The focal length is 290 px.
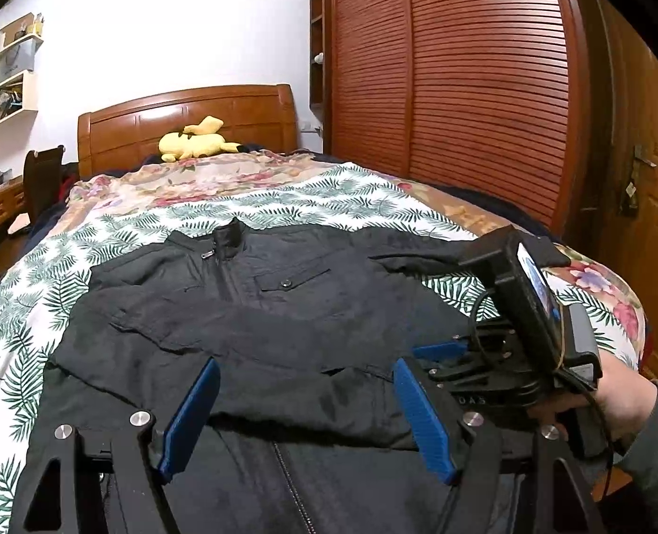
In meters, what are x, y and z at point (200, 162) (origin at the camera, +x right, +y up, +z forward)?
(-0.642, 0.547, 1.321)

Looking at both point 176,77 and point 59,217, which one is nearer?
point 59,217

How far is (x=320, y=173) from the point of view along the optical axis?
100.2 cm

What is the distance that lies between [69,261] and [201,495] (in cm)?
61.9

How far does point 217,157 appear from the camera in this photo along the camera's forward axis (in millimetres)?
1379

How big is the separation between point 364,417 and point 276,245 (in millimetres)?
363

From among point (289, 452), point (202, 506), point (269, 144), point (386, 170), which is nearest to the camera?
point (202, 506)

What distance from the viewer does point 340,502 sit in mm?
146

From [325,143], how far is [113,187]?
1209 millimetres

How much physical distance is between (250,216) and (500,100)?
2.716 feet

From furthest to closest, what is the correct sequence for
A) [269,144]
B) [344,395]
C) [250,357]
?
[269,144] → [250,357] → [344,395]

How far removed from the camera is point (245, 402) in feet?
0.658

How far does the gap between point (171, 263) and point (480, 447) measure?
48.8 cm

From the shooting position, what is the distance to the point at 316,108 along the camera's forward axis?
6.038ft

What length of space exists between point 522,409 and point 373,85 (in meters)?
1.417

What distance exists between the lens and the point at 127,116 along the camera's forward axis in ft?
4.145

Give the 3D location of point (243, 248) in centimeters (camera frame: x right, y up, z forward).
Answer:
(-15.2, 3.5, 50.7)

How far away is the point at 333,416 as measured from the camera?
200 millimetres

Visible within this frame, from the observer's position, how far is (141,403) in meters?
0.205

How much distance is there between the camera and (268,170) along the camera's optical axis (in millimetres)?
1302

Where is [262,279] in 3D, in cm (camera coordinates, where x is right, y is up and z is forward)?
(-9.5, -1.8, 41.2)

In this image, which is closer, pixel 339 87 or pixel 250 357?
pixel 250 357

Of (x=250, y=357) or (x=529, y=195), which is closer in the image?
(x=250, y=357)
